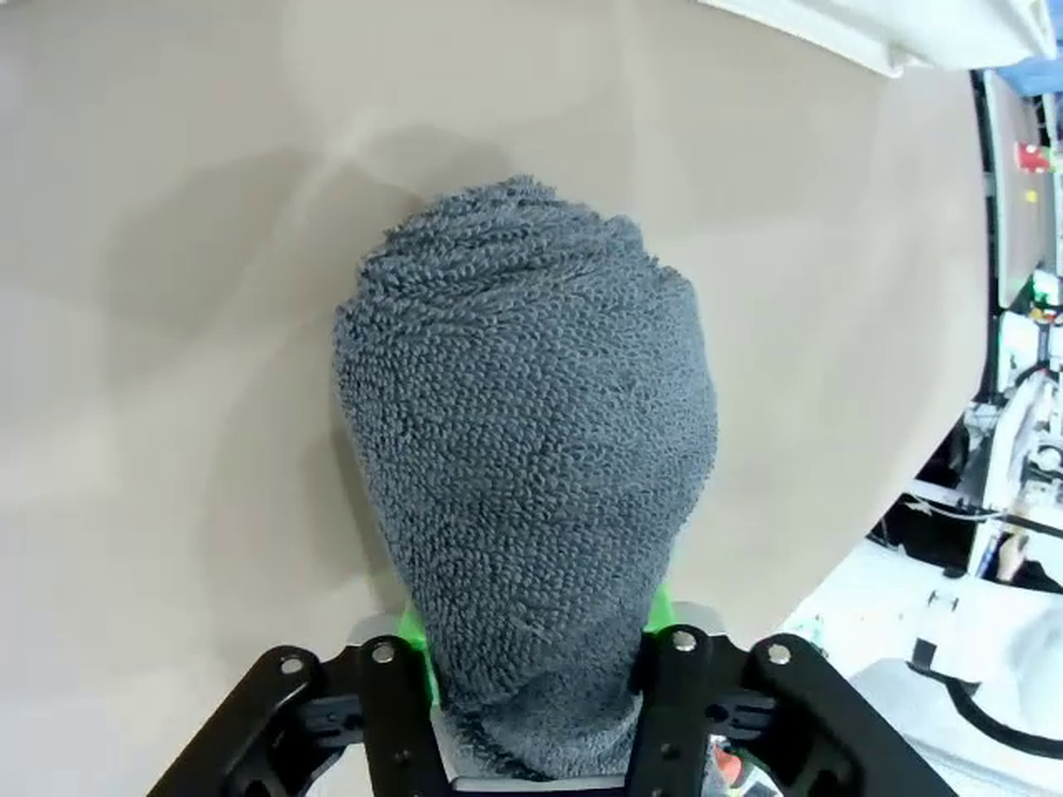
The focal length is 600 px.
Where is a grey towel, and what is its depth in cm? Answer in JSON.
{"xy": [522, 377], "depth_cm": 10.8}
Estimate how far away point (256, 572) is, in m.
0.135
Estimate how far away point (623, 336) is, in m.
0.115
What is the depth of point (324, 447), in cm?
14.2
